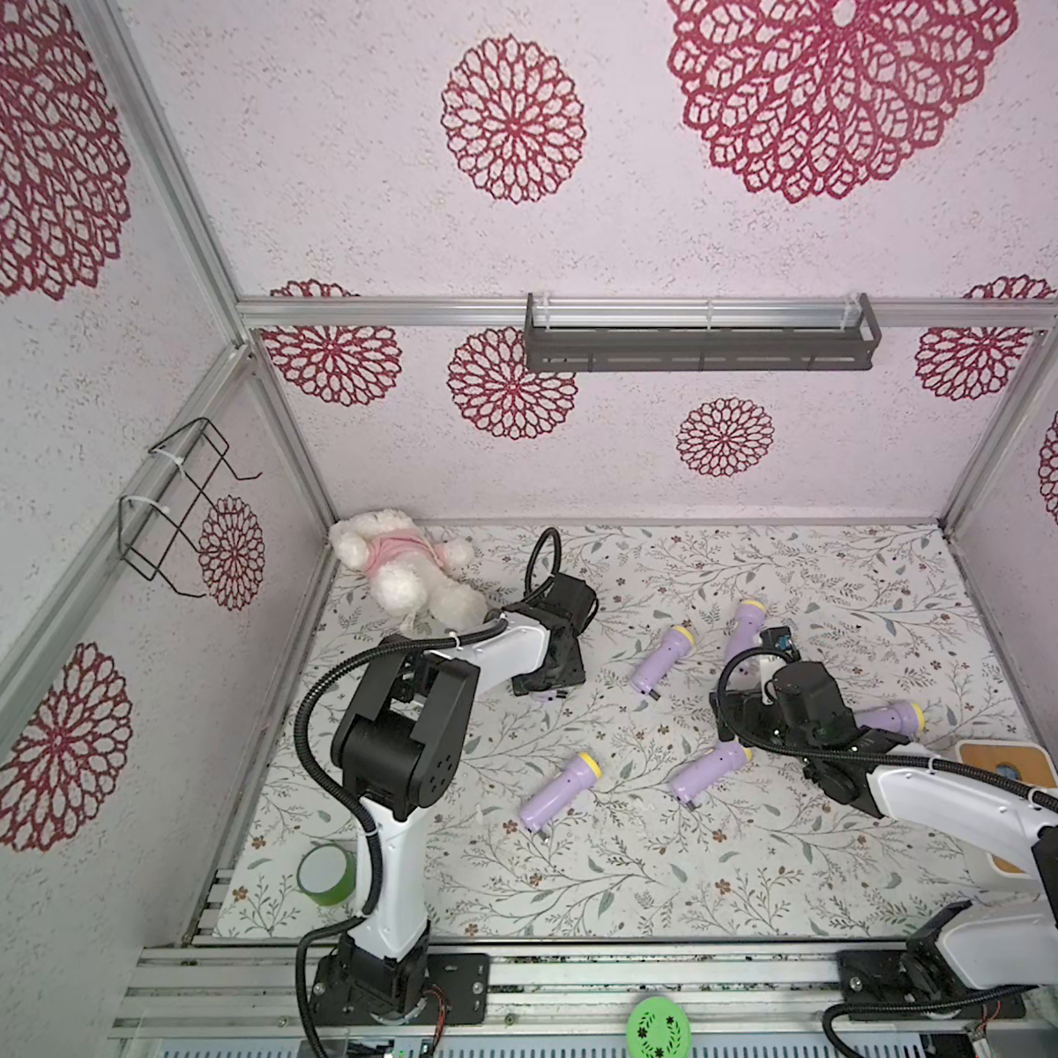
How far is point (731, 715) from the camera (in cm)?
81.9
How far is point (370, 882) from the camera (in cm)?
58.6
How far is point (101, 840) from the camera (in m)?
0.722
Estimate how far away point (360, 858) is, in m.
0.597
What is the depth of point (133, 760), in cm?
76.8
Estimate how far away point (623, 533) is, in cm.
122.3
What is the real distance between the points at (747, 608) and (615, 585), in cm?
23.0
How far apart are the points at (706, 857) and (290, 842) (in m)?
0.548
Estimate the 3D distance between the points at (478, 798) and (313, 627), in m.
0.441
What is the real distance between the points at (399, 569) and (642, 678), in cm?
38.8
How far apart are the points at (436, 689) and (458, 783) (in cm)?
41.2
